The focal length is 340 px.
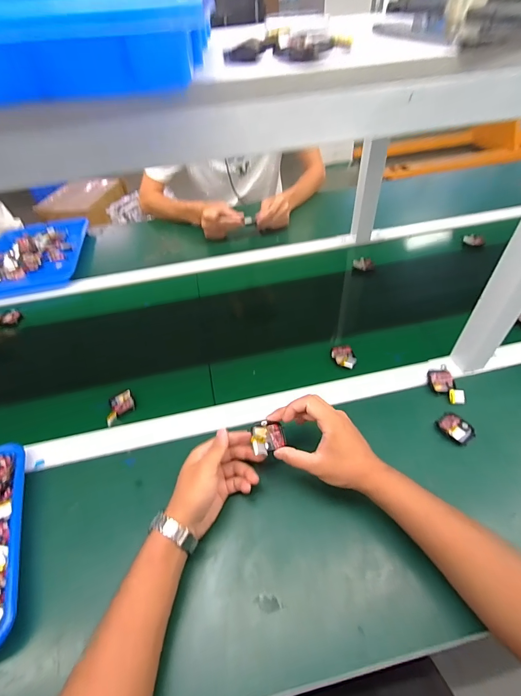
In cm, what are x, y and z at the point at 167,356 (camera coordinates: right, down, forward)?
(-35.2, 3.1, 128.2)

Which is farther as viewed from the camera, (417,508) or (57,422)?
(57,422)

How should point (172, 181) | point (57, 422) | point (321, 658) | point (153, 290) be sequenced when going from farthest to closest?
point (153, 290)
point (172, 181)
point (57, 422)
point (321, 658)

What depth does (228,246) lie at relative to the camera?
36.68 inches

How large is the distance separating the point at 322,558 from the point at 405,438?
204mm

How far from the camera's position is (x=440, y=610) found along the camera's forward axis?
351mm

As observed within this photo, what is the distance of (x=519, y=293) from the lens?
0.443 metres

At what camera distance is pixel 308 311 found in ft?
3.843

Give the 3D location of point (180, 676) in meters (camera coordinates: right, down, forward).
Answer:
(-0.078, 0.319, 0.328)

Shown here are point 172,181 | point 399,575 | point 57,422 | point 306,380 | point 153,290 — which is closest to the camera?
point 399,575

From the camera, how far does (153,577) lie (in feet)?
1.109

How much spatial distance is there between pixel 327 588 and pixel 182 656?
16.4 cm

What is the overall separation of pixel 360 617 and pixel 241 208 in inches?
42.17

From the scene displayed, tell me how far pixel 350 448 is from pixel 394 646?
0.196 metres

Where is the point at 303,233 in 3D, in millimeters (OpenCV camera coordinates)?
(146, -386, 1141)

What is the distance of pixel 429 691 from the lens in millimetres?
462

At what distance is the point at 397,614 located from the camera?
0.358 metres

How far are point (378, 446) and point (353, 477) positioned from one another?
139 millimetres

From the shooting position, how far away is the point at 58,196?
7.360 feet

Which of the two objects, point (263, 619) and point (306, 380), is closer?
point (263, 619)

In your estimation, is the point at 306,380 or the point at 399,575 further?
the point at 306,380

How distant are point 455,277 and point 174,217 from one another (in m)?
0.743

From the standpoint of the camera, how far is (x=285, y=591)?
377mm
